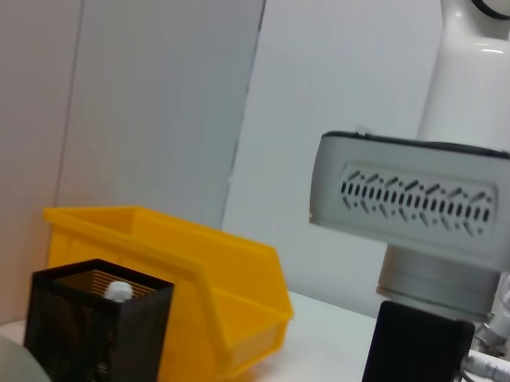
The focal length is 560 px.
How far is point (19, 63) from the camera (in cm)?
49.4
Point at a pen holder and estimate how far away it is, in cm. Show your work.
Pixel: (98, 345)
Edge pixels: (25, 343), (159, 364)
Span in pixels = √((159 - 25)² + (364 - 343)²) = 136 px
Real span ≈ 9.5 cm
Depth = focal length · real span / span in pixels = 560 · 9.5 / 136 = 39.1 cm
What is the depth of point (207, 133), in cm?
82.0
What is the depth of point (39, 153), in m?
0.54
